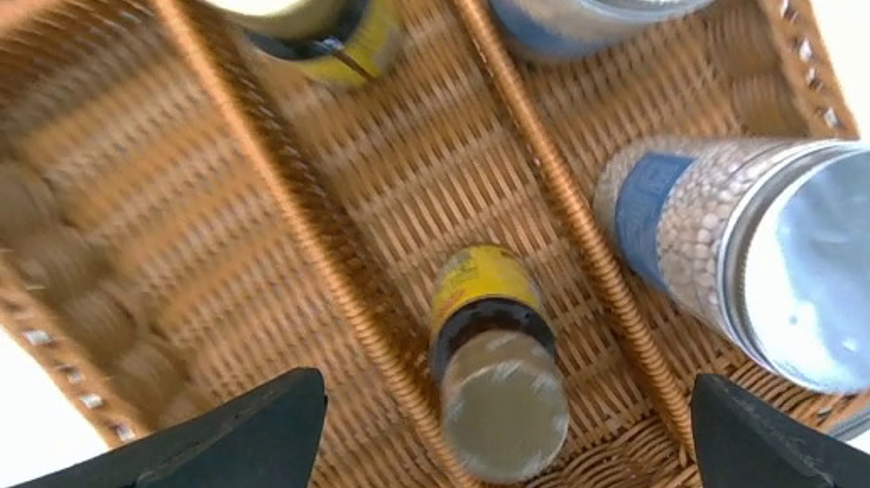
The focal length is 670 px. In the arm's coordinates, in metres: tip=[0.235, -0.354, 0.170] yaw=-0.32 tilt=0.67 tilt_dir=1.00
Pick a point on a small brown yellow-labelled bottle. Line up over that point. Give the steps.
Small brown yellow-labelled bottle: pixel (497, 385)
Going straight down, the gripper lands at: (504, 386)
Error right in the image ~ -0.003 m
Error up in the image ~ 0.001 m
Image right, in the arm's axes = (cos(yaw), sin(yaw)) = (cos(-0.32), sin(-0.32)) = (0.949, -0.315)
Image up, in the arm's axes = (-sin(yaw), cos(yaw)) = (0.315, 0.949)
Move = error right * image right + error up * image up = -0.003 * (0.949, -0.315) + 0.001 * (0.315, 0.949) = (-0.003, 0.002) m
Goal = tip + move = (0.235, -0.354) + (-0.003, 0.002) = (0.232, -0.352) m
Distance to move = sqrt((-0.003)**2 + 0.002**2) = 0.004 m
Lined up before the move (within 0.02 m)? 0.004 < 0.02, so yes
